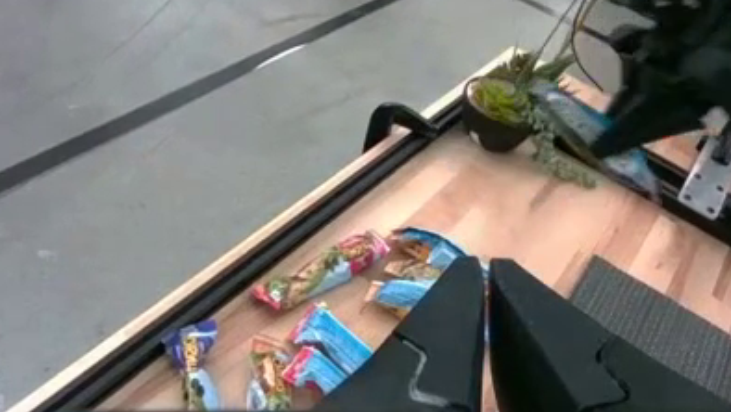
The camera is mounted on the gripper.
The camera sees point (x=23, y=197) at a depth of 1.68 m.
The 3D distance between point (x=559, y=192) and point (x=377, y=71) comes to 1.70 m.
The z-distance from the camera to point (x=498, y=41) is 2.62 m.
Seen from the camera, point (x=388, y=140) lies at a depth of 0.71 m.
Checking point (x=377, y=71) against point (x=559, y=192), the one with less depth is point (x=559, y=192).
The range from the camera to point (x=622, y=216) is 0.69 m.
